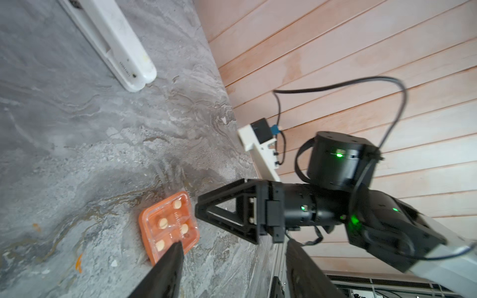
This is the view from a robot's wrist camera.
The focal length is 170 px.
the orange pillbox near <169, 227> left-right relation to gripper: left
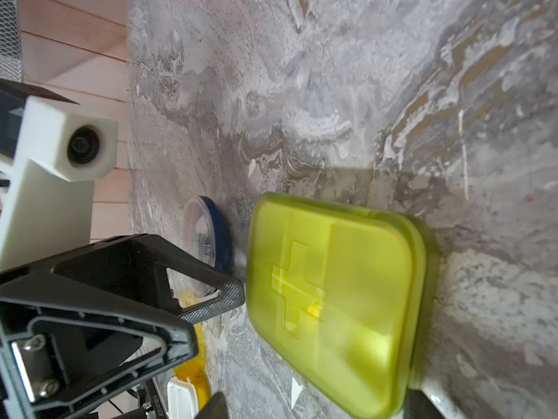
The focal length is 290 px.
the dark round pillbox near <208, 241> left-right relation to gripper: left
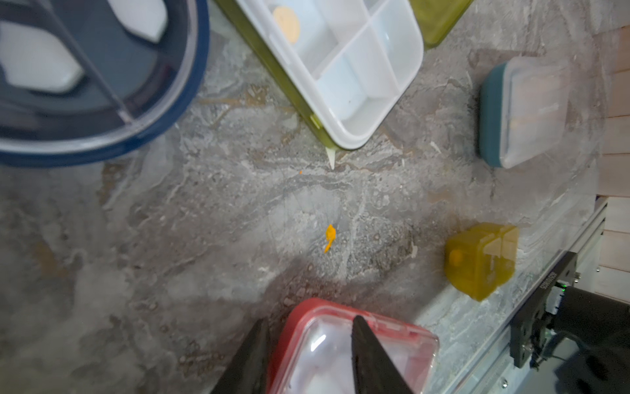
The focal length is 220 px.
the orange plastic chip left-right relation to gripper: right
